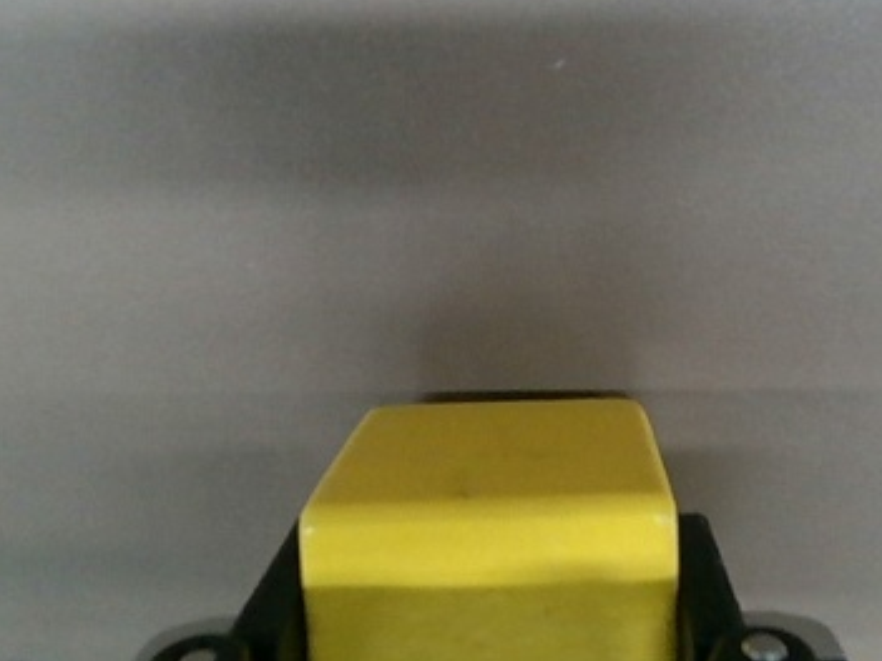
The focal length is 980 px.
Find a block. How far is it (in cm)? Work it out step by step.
Position in the image: (491, 541)
Edges: (307, 603), (674, 603)
Span in the image = 674 - 307 = 367 px
Real span ~ 4.9 cm
Depth = focal length * real span / span in the image = 980 * 4.9 / 367 = 13.1 cm
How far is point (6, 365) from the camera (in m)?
0.181
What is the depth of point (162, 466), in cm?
18.4
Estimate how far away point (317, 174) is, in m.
0.168
